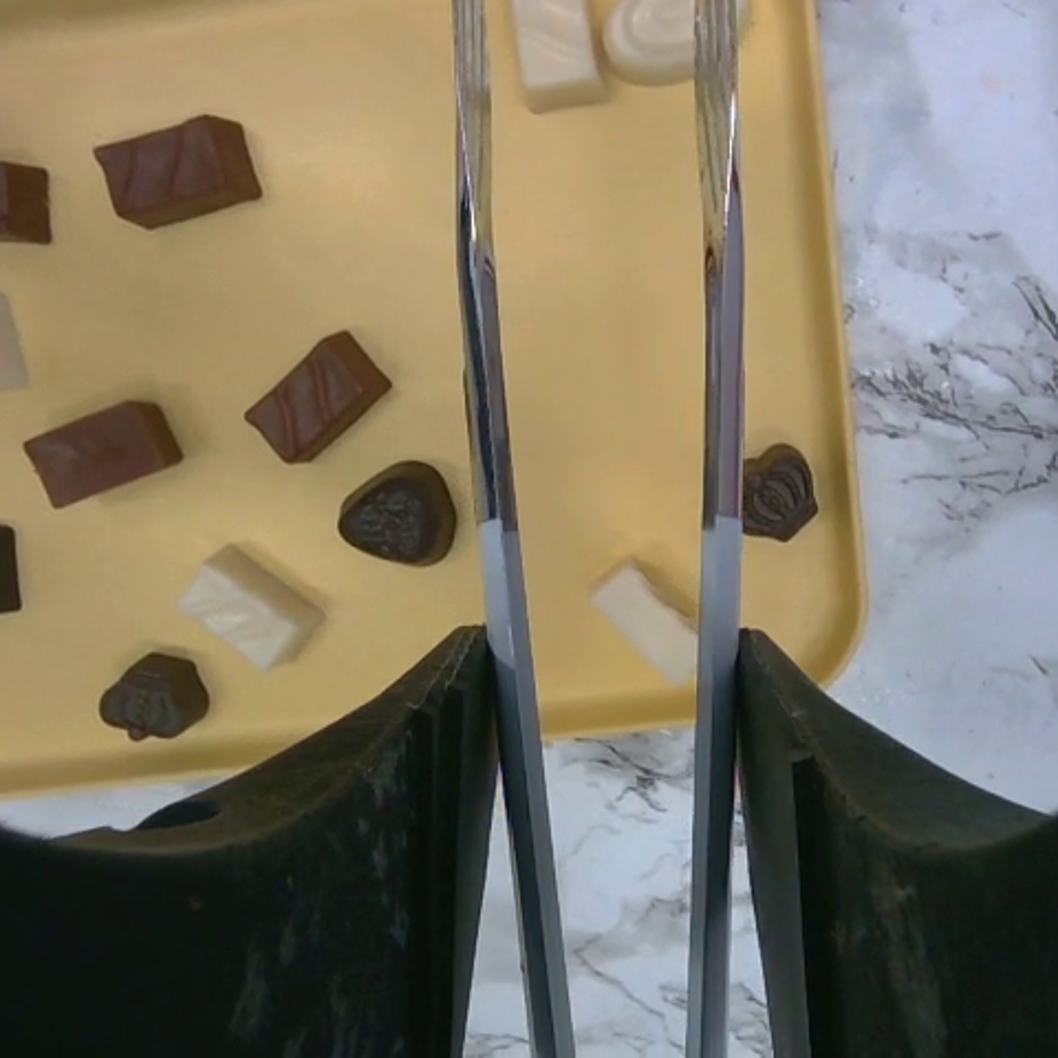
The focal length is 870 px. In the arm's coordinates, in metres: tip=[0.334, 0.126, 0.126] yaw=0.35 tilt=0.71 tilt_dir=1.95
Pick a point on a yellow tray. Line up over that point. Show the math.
Yellow tray: pixel (192, 314)
Spot straight below the gripper: (640, 543)
Gap right in the picture ≈ -0.126 m
Gap up in the picture ≈ 0.068 m
Picture right, in the arm's axes = (cos(yaw), sin(yaw)) = (cos(0.35), sin(0.35)) = (0.939, 0.343)
Picture up, in the arm's axes = (-sin(yaw), cos(yaw)) = (-0.343, 0.939)
Move = gap right · picture right + gap up · picture up = -0.126 · (0.939, 0.343) + 0.068 · (-0.343, 0.939) = (-0.142, 0.021) m
New position = tip + move = (0.334, 0.126) + (-0.142, 0.021) = (0.192, 0.147) m
Distance to move = √((-0.142)² + 0.021²) = 0.144 m
Lined up to begin with (within 0.02 m)? 0.144 ≥ 0.02, so no
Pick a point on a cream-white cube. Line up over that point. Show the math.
Cream-white cube: pixel (236, 596)
Spot straight below the gripper: (640, 543)
Gap right in the picture ≈ -0.116 m
Gap up in the picture ≈ -0.012 m
Picture right, in the arm's axes = (cos(yaw), sin(yaw)) = (cos(0.35), sin(0.35)) = (0.939, 0.343)
Picture up, in the arm's axes = (-sin(yaw), cos(yaw)) = (-0.343, 0.939)
Move = gap right · picture right + gap up · picture up = -0.116 · (0.939, 0.343) + (-0.012) · (-0.343, 0.939) = (-0.105, -0.051) m
New position = tip + move = (0.334, 0.126) + (-0.105, -0.051) = (0.229, 0.075) m
Distance to move = √((-0.105)² + (-0.051)²) = 0.117 m
Lined up to begin with (within 0.02 m)? 0.117 ≥ 0.02, so no
